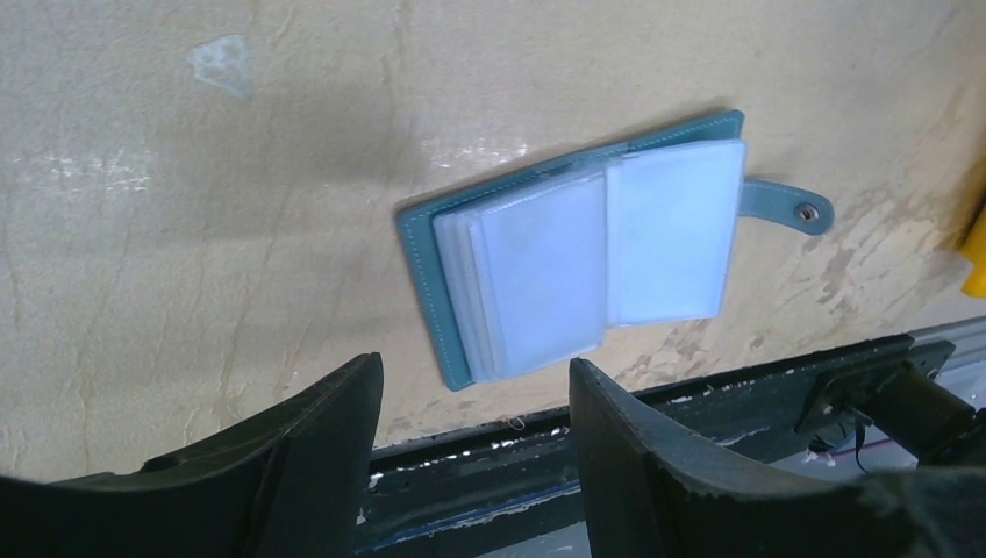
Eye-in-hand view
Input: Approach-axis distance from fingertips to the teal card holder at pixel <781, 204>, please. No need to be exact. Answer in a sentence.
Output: Looking down the gripper's axis, the fingertips are behind the teal card holder at pixel <781, 204> by 12 cm.
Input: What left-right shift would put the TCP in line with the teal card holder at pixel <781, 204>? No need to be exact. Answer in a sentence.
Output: Measured sideways from the fingers, the position of the teal card holder at pixel <781, 204> is 15 cm right.
